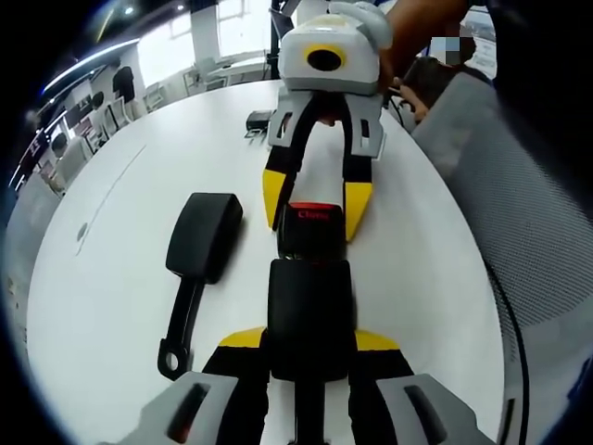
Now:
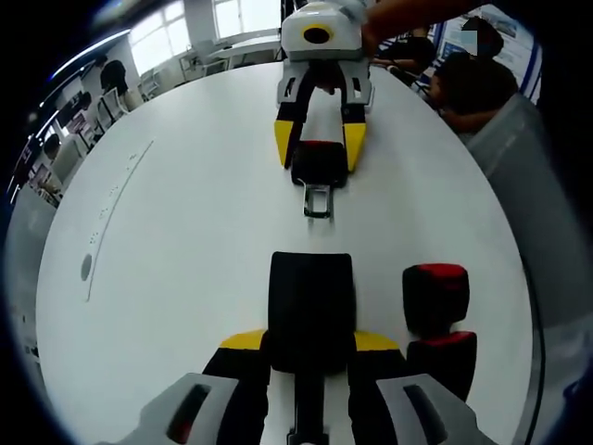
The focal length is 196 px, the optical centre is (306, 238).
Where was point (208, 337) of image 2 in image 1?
[145, 260]
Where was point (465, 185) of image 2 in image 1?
[393, 159]
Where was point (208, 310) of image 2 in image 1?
[151, 241]
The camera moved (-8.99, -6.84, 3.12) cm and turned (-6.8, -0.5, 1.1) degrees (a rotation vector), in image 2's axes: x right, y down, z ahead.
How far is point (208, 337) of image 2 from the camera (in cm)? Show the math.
Same point in image 1: (145, 260)
Lens distortion: too large to triangulate
Estimated depth ≈ 12.2 cm
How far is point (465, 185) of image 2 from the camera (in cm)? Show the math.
Same point in image 1: (393, 159)
Lens distortion: too large to triangulate
Estimated depth ≈ 18.9 cm
